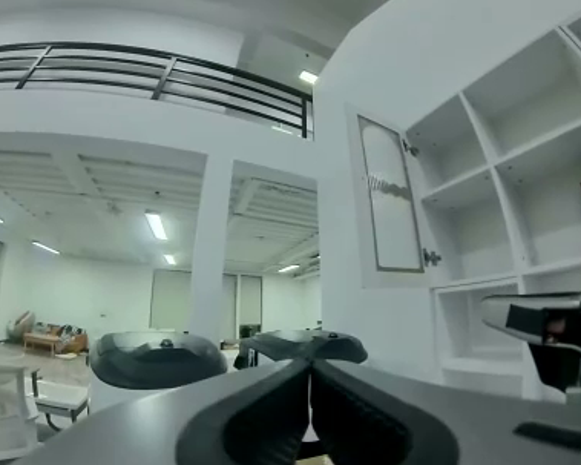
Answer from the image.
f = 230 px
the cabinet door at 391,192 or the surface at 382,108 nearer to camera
cabinet door at 391,192

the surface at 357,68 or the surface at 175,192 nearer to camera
surface at 357,68

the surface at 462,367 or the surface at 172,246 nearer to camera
surface at 462,367

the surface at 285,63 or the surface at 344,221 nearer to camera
surface at 344,221

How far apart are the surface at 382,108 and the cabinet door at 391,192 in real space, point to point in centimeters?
102

